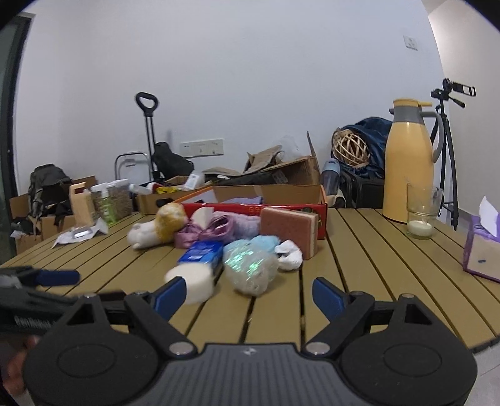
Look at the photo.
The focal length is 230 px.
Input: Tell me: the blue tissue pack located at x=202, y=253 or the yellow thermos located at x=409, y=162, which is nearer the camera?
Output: The blue tissue pack.
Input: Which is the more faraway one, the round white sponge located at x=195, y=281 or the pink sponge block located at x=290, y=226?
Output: The pink sponge block.
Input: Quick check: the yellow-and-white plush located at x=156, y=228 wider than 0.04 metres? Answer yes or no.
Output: Yes.
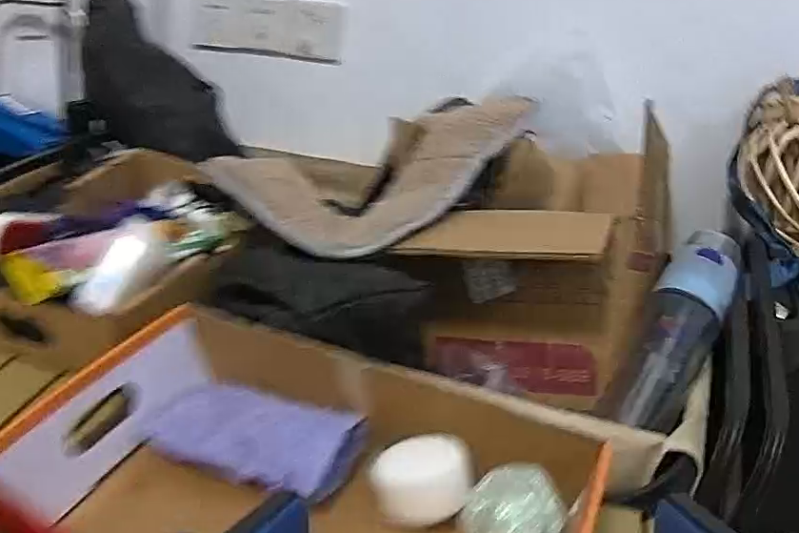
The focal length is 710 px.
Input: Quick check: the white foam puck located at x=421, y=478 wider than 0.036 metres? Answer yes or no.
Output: Yes.
